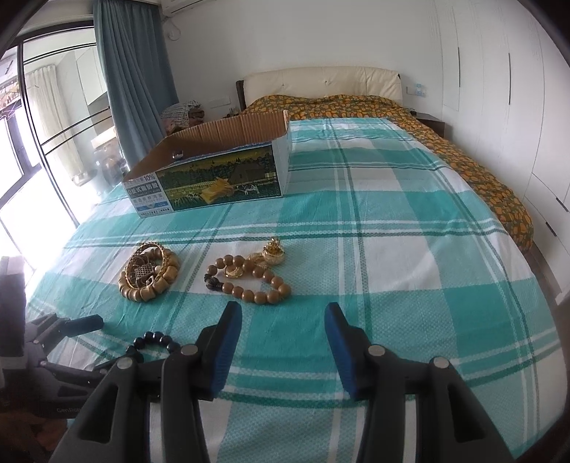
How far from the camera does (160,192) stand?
1.054ft

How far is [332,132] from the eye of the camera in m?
0.545

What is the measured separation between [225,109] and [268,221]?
2.549 m

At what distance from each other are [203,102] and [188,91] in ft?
0.846

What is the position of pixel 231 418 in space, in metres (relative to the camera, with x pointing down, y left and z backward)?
(0.130, 0.037, -0.115)

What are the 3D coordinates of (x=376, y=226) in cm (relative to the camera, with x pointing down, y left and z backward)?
(-0.7, -10.7, -24.9)

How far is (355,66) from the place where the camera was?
1826 millimetres

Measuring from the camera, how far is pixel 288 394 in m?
0.127

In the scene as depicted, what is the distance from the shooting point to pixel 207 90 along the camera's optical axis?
7.020 ft

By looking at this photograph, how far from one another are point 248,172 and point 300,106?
6.354 ft

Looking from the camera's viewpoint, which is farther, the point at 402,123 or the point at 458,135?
the point at 458,135

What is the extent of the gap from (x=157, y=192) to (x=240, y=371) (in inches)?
11.89

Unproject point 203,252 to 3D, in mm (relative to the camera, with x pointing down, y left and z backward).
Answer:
(25, 97, -257)

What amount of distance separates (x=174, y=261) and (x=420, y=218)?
304 millimetres

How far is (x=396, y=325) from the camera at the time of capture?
0.505 feet

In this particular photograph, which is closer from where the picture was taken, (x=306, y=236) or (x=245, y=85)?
(x=306, y=236)

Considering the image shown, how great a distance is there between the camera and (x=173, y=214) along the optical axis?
344mm

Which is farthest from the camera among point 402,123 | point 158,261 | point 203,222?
point 402,123

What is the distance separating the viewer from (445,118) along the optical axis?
1.930 m

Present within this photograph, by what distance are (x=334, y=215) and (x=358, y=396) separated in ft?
0.755

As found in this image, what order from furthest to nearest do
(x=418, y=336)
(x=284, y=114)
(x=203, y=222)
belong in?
(x=284, y=114)
(x=203, y=222)
(x=418, y=336)

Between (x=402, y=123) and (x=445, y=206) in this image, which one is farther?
(x=402, y=123)

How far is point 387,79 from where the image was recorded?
177.0cm
